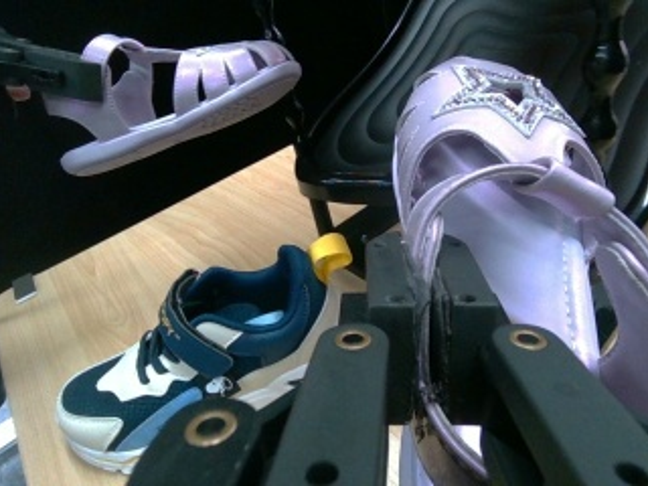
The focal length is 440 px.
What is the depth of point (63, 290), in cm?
47.7
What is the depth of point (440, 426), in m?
0.081
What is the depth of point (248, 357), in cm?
26.8
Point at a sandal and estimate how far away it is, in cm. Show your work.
Location: (235, 75)
Opposite edges: (66, 117), (270, 43)
Apparent size = √((270 − 66)² + (117 − 43)²) = 217 px
Physical size ≈ 14.4 cm
Depth = focal length × physical size / apparent size = 440 × 14.4 / 217 = 29.2 cm
